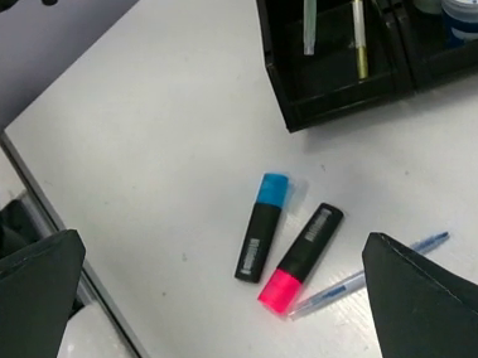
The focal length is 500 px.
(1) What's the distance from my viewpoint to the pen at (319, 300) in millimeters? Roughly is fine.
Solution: 411mm
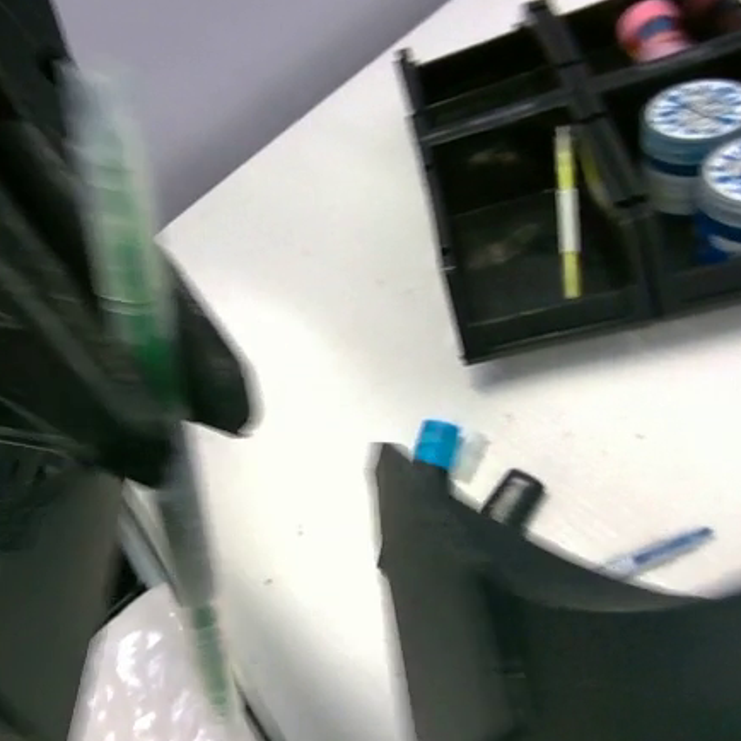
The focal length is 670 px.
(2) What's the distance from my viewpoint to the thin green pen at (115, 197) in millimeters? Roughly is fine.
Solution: 95mm
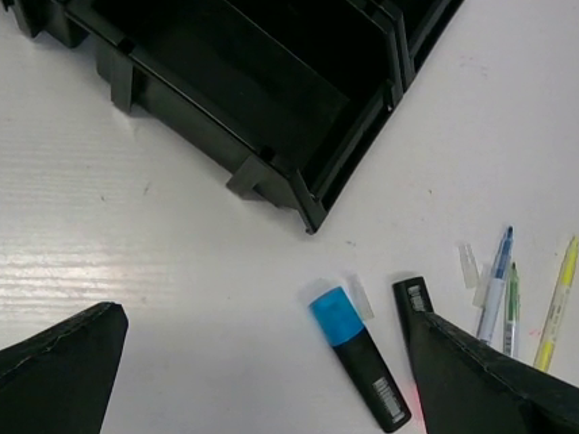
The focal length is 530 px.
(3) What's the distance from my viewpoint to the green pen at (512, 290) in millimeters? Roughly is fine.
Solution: 410mm
